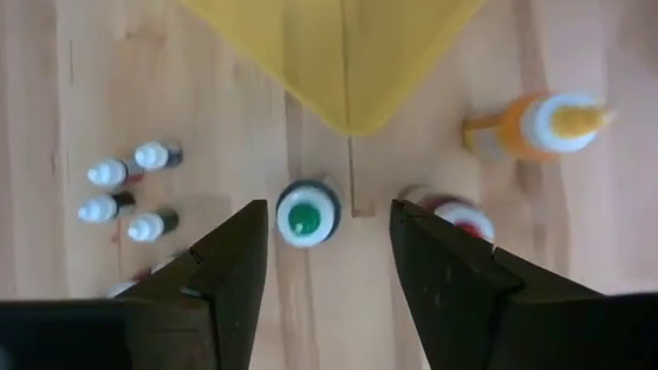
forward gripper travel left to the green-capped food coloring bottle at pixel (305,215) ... 6.2 centimeters
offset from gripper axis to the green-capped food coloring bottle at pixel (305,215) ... left by 0.8 centimeters / down by 3.4 centimeters
